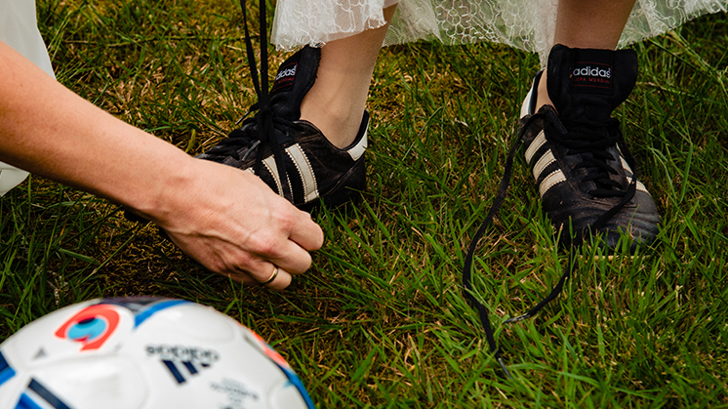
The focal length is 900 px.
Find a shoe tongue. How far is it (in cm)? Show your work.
Location: (589, 81)
Edge pixels: (547, 87), (636, 73)
Size in pixels = sqrt((636 - 547)^2 + (87 - 73)^2) = 90 px
Physical size: about 7.4 cm
Depth = focal length * physical size / size in pixels = 900 * 7.4 / 90 = 74.0 cm
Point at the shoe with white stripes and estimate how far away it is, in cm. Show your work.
Location: (588, 148)
Edge pixels: (566, 47), (612, 249)
Size in pixels = sqrt((612 - 566)^2 + (249 - 47)^2) = 207 px
Physical size: about 17.2 cm
Depth = focal length * physical size / size in pixels = 900 * 17.2 / 207 = 74.8 cm
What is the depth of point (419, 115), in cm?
88.3
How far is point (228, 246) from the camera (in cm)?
63.0
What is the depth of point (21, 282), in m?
0.687
